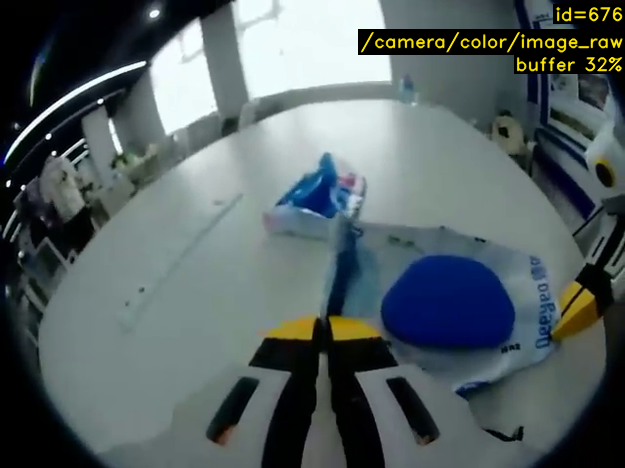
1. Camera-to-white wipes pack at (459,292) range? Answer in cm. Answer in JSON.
{"result_cm": 11.6}
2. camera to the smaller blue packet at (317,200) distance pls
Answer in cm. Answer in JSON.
{"result_cm": 23.5}
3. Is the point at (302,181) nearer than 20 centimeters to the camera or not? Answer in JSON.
{"result": false}
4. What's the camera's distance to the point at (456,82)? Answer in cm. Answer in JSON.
{"result_cm": 127.5}
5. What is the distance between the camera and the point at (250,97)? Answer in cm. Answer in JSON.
{"result_cm": 212.6}
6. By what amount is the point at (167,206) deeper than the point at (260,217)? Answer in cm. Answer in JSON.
{"result_cm": 11.0}
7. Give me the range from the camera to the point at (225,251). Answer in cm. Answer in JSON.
{"result_cm": 22.6}
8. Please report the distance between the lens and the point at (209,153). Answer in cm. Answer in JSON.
{"result_cm": 71.3}
